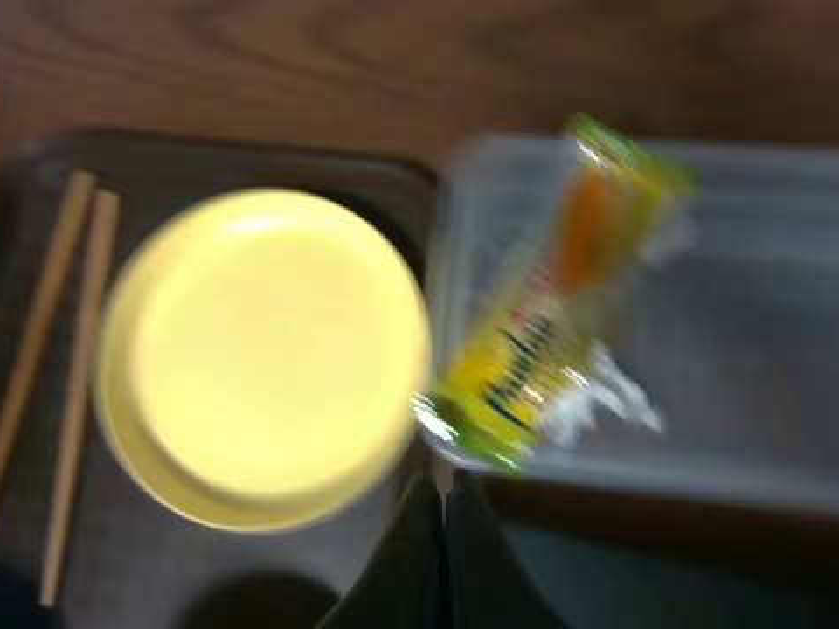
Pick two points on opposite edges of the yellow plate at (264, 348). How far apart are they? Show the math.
Actual size ≈ 18.7 cm
Edge pixels: (235, 528), (291, 191)
Apparent size = sqrt((291 - 235)^2 + (528 - 191)^2) = 342 px
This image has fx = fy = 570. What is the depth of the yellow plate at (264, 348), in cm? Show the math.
Distance = focal length * actual size / apparent size = 570 * 18.7 / 342 = 31.2 cm
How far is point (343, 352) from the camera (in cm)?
31.9
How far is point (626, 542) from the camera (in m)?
0.290
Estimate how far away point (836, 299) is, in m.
0.301
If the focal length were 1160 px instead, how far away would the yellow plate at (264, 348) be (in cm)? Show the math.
Distance = focal length * actual size / apparent size = 1160 * 18.7 / 342 = 63.4 cm
